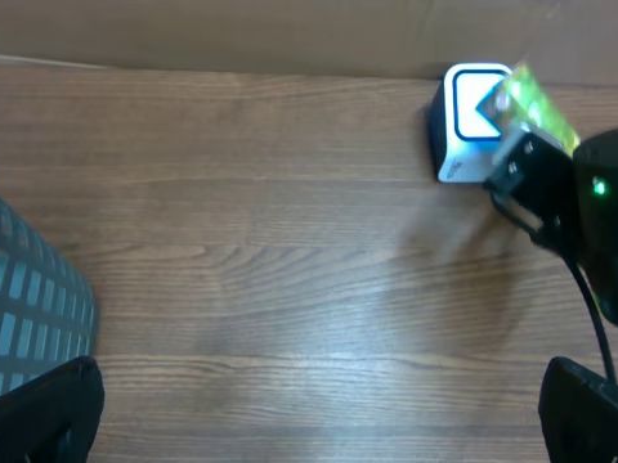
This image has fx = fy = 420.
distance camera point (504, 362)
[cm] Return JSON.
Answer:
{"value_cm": 45.6}
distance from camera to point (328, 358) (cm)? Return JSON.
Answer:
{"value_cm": 45.0}
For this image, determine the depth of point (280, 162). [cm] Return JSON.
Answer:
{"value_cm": 53.2}
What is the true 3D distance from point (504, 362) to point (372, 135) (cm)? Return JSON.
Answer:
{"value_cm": 31.6}
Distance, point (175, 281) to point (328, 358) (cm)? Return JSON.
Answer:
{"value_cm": 19.1}
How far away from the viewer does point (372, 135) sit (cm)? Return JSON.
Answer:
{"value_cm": 55.2}
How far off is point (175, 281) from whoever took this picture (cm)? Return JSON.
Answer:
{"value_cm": 47.3}
